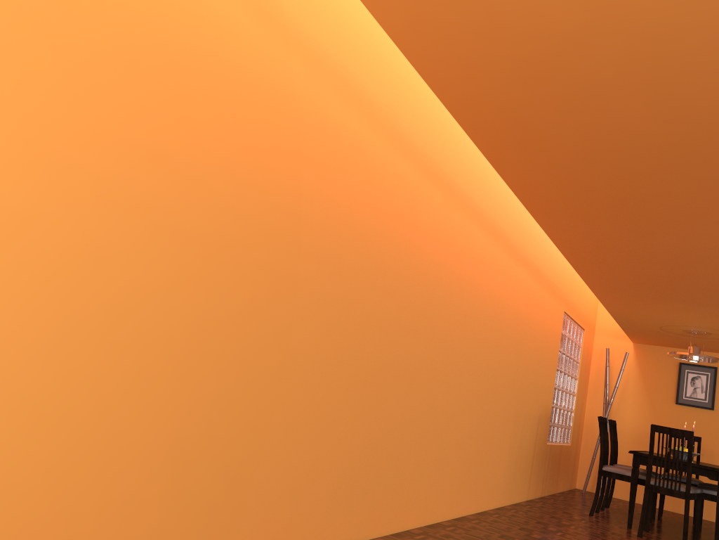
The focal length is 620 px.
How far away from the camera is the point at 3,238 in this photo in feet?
4.43

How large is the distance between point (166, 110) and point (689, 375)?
6.68 metres

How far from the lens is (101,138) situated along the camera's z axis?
5.04ft

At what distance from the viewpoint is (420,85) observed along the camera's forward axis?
301 cm

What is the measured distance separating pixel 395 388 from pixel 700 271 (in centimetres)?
208

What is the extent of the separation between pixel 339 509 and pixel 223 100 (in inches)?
68.1

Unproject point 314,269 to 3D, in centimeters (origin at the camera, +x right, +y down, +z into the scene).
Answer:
(-17, 0, 235)

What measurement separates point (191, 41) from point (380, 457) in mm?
2003

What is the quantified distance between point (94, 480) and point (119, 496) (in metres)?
0.10

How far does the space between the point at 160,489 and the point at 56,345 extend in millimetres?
563

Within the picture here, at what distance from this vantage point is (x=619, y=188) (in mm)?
2700

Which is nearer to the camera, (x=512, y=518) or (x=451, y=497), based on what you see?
(x=451, y=497)

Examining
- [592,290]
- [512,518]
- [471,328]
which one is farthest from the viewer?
[592,290]

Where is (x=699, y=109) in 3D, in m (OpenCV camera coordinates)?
(1.06, -0.50, 1.95)

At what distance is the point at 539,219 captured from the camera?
332 centimetres

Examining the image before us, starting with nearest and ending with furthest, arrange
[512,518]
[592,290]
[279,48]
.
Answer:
[279,48], [512,518], [592,290]

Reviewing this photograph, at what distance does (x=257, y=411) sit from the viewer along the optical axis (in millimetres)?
2125

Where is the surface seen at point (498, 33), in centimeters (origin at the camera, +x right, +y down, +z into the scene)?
(39, -67, 175)

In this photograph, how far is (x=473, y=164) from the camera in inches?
144

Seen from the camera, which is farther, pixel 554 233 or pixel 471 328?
pixel 471 328

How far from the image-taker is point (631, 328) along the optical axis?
241 inches

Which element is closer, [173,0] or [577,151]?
[173,0]

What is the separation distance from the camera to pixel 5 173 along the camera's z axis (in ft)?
4.41
